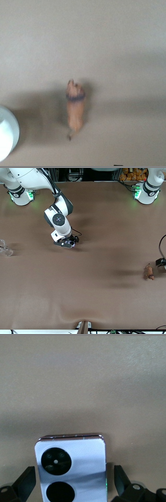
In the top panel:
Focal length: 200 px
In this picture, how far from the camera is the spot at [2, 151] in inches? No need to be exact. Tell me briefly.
About 15 inches from the camera.
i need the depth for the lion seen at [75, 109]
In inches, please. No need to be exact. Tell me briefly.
Approximately 14 inches.
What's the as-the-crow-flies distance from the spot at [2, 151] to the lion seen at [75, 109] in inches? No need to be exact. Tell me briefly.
Best guess: 7 inches.
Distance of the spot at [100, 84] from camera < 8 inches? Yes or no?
no
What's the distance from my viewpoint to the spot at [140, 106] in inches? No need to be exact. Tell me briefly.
About 16 inches.
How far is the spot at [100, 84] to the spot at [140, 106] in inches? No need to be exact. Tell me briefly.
Roughly 4 inches.
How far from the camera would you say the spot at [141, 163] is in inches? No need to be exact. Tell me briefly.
The camera is 16 inches from the spot at [141, 163].
